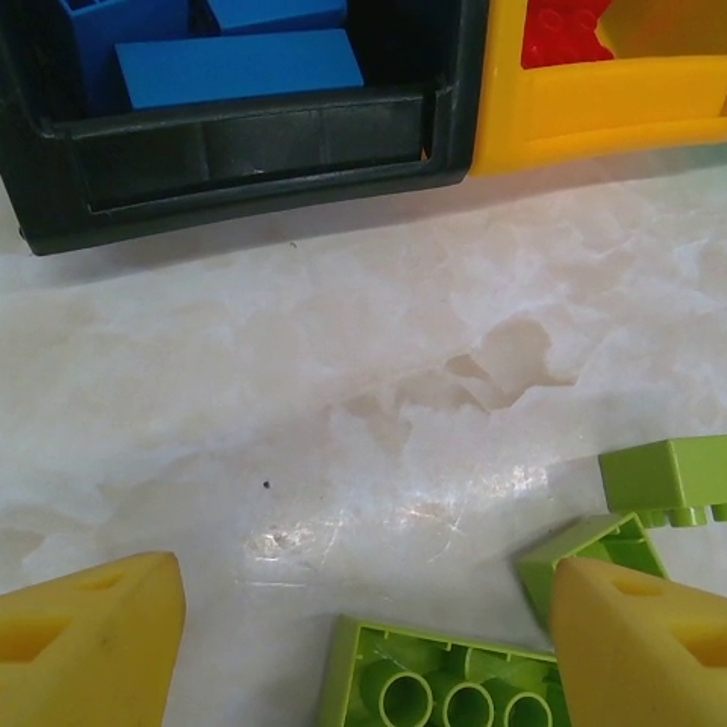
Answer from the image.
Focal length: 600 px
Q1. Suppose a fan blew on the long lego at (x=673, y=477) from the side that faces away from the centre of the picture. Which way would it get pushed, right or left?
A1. left

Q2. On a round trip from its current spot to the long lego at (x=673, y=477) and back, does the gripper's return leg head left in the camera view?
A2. yes

